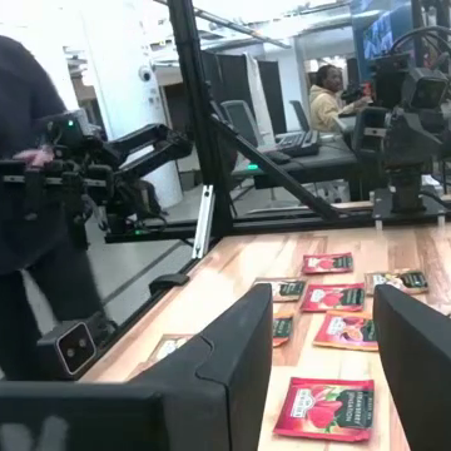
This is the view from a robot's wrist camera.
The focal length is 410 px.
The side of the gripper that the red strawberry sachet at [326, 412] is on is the right.
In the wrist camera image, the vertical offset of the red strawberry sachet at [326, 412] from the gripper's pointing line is 200 mm down.
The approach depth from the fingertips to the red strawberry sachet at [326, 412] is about 160 mm.
